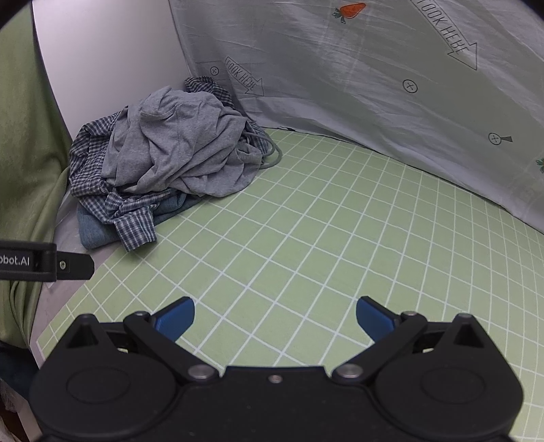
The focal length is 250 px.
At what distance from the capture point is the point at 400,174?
43.9 centimetres

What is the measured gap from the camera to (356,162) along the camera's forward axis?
467 millimetres

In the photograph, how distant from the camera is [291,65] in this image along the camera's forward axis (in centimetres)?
46.7

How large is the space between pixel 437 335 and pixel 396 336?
0.063 feet

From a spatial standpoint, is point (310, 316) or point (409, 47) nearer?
point (310, 316)

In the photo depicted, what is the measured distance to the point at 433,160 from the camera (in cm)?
42.5

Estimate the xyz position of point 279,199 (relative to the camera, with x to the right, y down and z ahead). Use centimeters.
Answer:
(0.3, -5.6, 39.6)

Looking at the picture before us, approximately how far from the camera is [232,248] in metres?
0.334

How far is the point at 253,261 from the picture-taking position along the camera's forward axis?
317mm

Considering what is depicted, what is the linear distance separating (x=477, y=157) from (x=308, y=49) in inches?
15.86

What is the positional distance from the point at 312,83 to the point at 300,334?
490 mm

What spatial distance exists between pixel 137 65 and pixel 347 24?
500 mm

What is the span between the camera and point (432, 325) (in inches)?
2.97

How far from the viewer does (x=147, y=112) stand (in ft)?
1.087

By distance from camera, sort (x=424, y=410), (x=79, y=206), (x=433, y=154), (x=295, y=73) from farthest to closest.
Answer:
(x=295, y=73) → (x=433, y=154) → (x=79, y=206) → (x=424, y=410)

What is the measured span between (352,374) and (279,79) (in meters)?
0.610

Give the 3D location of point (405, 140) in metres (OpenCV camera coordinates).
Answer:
(0.258, -0.192, 0.440)

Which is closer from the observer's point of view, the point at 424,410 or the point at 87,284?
the point at 424,410

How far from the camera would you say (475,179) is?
1.265 feet

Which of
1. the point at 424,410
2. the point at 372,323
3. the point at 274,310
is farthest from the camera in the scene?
the point at 274,310

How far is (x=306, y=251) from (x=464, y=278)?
0.229m

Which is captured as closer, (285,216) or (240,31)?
(285,216)

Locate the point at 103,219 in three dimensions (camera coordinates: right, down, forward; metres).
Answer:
(-0.271, -0.025, 0.327)
